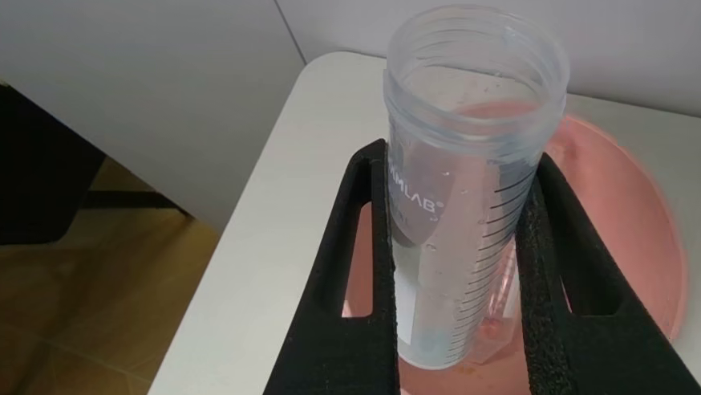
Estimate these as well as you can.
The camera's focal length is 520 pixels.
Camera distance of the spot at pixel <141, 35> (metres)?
0.453
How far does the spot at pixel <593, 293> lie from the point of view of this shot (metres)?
0.083
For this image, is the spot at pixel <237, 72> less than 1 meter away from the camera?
yes
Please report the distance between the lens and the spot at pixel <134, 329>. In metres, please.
1.120
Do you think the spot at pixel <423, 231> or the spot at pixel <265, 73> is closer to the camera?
spot at pixel <423, 231>
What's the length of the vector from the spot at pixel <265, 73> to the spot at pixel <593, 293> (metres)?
0.399
